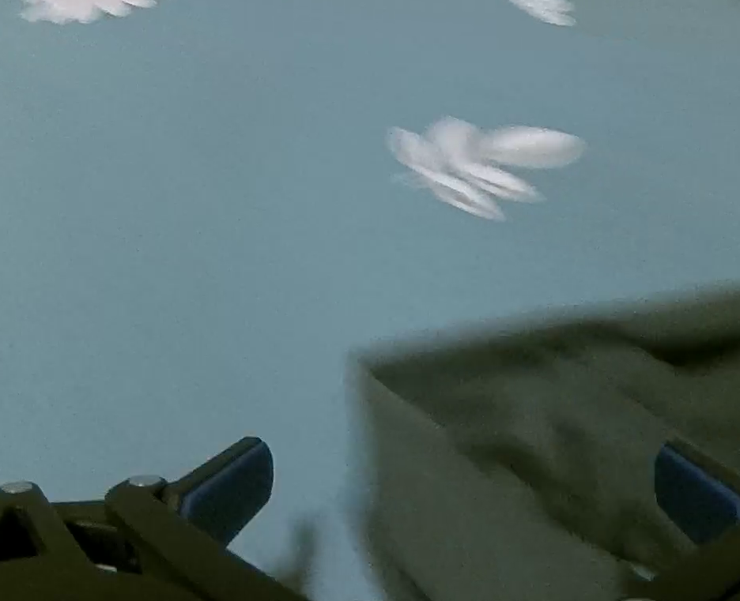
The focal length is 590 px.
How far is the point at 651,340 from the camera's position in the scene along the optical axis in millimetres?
232

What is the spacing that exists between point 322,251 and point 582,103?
0.227 metres

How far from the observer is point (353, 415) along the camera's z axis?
22.6 centimetres

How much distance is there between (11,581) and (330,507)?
150 mm

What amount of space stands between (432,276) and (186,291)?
112 mm

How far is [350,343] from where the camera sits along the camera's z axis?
0.806 feet

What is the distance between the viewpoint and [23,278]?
25.2cm

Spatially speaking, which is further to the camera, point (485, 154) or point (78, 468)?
point (485, 154)

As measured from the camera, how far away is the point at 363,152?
0.320 metres

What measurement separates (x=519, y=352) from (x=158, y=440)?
0.486ft

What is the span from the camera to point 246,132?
0.324 metres

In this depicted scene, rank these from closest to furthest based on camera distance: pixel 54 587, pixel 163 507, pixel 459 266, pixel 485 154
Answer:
pixel 54 587, pixel 163 507, pixel 459 266, pixel 485 154

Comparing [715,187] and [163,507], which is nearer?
[163,507]

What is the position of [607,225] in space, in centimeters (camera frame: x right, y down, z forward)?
(12.9, -4.2, 30.2)

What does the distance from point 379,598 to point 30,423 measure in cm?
15.2

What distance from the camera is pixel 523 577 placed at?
174 millimetres

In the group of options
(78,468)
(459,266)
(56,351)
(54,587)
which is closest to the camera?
(54,587)

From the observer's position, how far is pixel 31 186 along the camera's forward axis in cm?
28.8

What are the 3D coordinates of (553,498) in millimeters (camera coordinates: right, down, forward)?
(63, 70, 193)

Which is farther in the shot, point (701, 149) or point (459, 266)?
point (701, 149)

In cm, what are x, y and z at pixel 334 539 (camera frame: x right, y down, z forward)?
(-1.4, 8.3, 19.5)

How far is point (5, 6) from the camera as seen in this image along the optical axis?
0.428 meters

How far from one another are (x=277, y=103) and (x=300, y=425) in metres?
0.208
